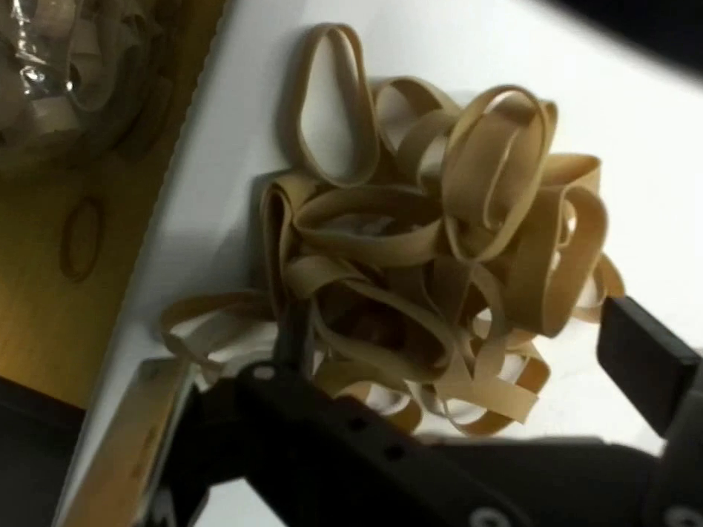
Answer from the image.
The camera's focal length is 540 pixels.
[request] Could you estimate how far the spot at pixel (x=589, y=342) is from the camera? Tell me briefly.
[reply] The spot at pixel (x=589, y=342) sits about 22.5 cm away.
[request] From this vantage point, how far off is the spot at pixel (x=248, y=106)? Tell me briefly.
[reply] It's roughly 17.9 cm from the lens.
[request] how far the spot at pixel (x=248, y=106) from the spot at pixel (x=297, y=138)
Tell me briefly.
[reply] roughly 1.9 cm
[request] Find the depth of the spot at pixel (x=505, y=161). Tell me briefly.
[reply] The depth is 15.8 cm.
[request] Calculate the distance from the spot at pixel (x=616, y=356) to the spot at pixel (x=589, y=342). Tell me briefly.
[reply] Roughly 7.2 cm.
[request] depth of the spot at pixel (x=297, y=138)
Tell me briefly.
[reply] Roughly 18.4 cm from the viewpoint.
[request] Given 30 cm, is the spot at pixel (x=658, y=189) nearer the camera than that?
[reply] Yes.
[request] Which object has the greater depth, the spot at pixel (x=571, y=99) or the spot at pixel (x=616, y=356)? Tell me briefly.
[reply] The spot at pixel (x=571, y=99) is more distant.
